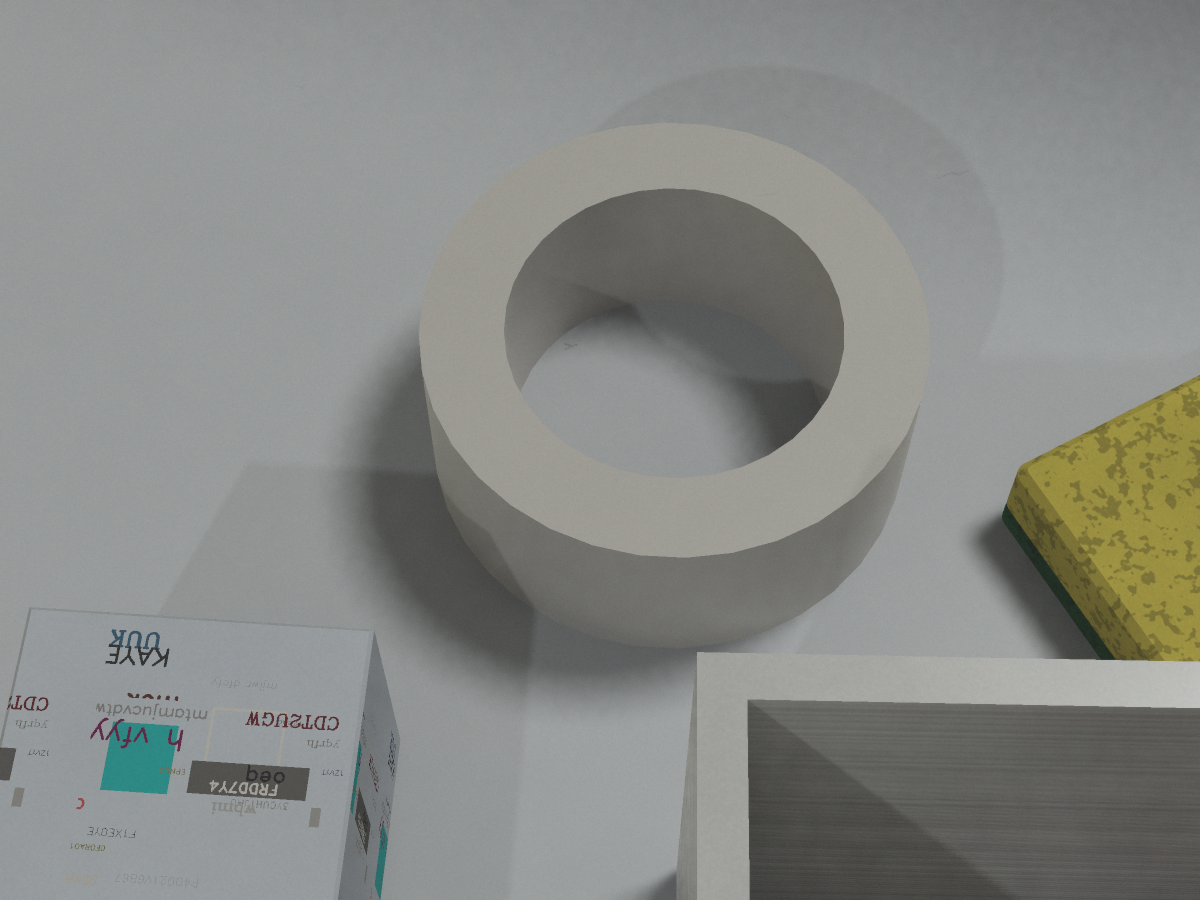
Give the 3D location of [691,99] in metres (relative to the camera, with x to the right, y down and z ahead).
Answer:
(0.024, -0.093, 0.563)

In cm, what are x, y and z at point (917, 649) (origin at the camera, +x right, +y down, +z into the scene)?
(7.3, 4.6, 48.6)

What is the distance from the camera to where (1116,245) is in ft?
1.771

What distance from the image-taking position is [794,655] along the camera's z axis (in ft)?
1.167

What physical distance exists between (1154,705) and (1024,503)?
13.7 cm

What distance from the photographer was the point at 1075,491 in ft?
1.569

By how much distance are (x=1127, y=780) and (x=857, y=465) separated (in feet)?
0.329

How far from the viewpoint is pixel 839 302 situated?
1.560 feet

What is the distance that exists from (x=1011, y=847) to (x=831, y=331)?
131mm

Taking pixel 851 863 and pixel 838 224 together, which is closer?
pixel 851 863

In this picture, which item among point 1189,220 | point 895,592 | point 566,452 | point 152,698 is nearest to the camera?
point 152,698

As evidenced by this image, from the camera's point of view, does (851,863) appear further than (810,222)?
No

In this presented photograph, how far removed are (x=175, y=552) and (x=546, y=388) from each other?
0.098 metres

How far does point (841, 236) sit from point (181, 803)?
195 mm

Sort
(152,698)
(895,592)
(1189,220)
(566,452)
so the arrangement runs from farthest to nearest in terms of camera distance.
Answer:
1. (1189,220)
2. (895,592)
3. (566,452)
4. (152,698)

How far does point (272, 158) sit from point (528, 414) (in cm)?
13.5

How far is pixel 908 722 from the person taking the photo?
1.180 feet

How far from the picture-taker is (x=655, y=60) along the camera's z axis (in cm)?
56.9

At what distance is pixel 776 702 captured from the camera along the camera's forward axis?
35.3 cm

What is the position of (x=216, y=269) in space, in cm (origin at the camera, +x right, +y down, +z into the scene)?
(-9.7, -4.6, 53.7)

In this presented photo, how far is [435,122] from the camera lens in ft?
1.834

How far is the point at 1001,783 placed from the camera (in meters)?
0.385

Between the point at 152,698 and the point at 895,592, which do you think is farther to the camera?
the point at 895,592
